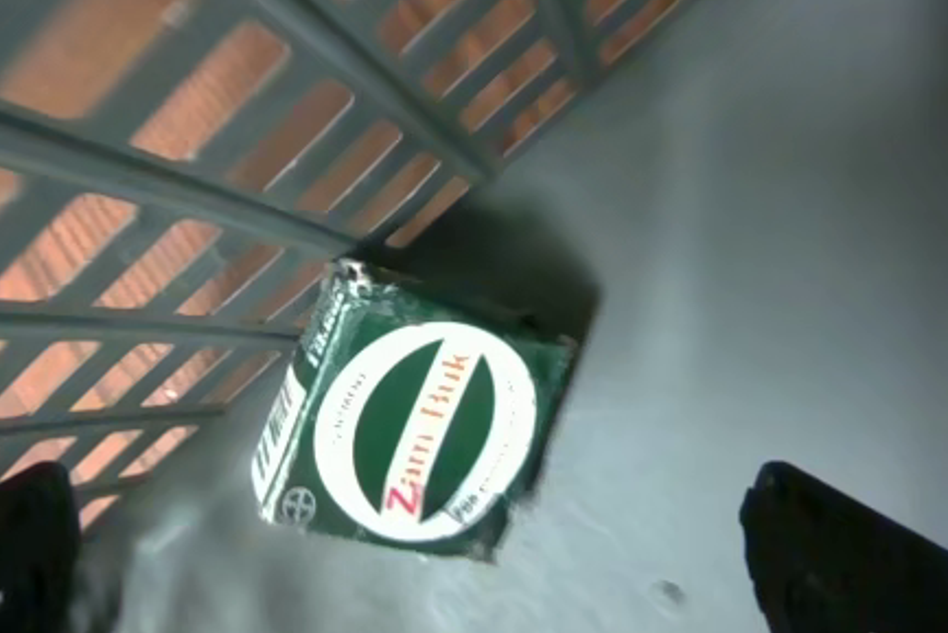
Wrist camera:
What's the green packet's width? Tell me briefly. 6.8 cm or so.
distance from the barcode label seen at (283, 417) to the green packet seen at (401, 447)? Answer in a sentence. It's about 2.9 cm.
